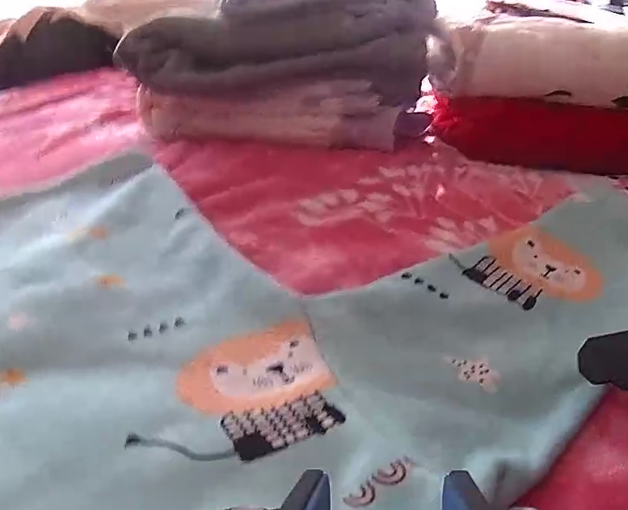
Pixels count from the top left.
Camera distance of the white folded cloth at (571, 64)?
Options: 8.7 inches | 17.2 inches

17.2 inches

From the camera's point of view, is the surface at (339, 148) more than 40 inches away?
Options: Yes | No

No

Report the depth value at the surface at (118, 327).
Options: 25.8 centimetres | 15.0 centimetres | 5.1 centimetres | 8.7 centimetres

25.8 centimetres

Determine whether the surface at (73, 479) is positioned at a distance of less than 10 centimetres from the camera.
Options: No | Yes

No

